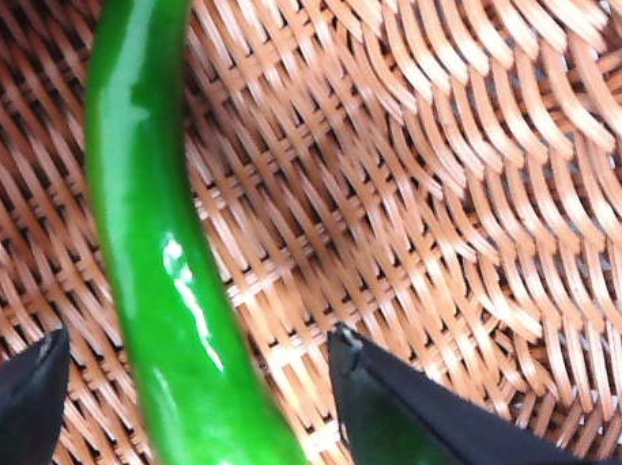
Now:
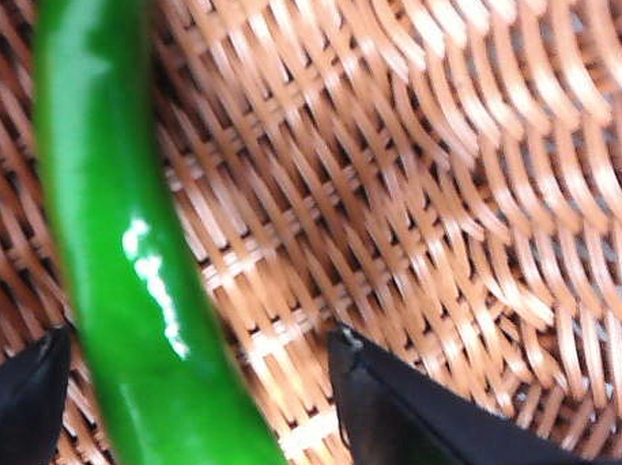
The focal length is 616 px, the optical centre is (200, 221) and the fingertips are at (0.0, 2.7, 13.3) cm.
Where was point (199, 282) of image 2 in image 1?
[226, 297]
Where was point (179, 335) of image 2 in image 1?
[211, 340]
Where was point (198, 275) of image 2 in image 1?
[224, 292]
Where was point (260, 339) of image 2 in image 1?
[279, 351]
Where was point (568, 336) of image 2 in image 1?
[555, 347]
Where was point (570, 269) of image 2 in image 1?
[552, 286]
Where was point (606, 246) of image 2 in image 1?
[580, 264]
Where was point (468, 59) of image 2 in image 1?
[452, 104]
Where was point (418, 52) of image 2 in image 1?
[410, 98]
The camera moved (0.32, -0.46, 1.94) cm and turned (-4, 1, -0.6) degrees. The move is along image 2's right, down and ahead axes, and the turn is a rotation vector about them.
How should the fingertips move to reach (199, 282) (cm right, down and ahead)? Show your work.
Match in image 1: (226, 297)
Lens distortion: small
Corrected for the turn = (226, 297) rotated by (4, -1, 0.6) degrees = (215, 254)
Parallax in y = 254 - 282 = -28 px
Pixels from centre = 254 - 221 = 33 px
Depth = (focal length * move down - pixels from centre * move ahead) / parallax = (616 * (-0.46) - 33 * 1.94) / (-28) = (-283.36 - 64.02) / (-28) = -347.38 / (-28) = 12.4 cm
Right of the camera = (x - centre x) * depth / focal length = (199 - 200) * 12.4 / 616 = 0.0 cm
Down from the camera = (y - centre y) * depth / focal length = (282 - 221) * 12.4 / 616 = 1.2 cm
Offset = (right, down, depth) - fingertips = (0.0, 1.2, 12.4) - (0.0, 2.7, 13.3) = (0.0, -1.5, -0.9) cm
Between the fingers? maybe
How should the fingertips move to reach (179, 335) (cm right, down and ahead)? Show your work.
Match in image 1: (211, 340)
Lens distortion: small
Corrected for the turn = (211, 340) rotated by (4, -1, 0.6) degrees = (199, 296)
Parallax in y = 296 - 335 = -39 px
Pixels from centre = 296 - 221 = 75 px
Depth = (focal length * move down - pixels from centre * move ahead) / parallax = (616 * (-0.46) - 75 * 1.94) / (-39) = (-283.36 - 145.5) / (-39) = -428.86 / (-39) = 11.0 cm
Right of the camera = (x - centre x) * depth / focal length = (179 - 200) * 11.0 / 616 = -0.4 cm
Down from the camera = (y - centre y) * depth / focal length = (335 - 221) * 11.0 / 616 = 2.0 cm
Offset = (right, down, depth) - fingertips = (-0.4, 2.0, 11.0) - (0.0, 2.7, 13.3) = (-0.4, -0.7, -2.3) cm
Between the fingers? maybe
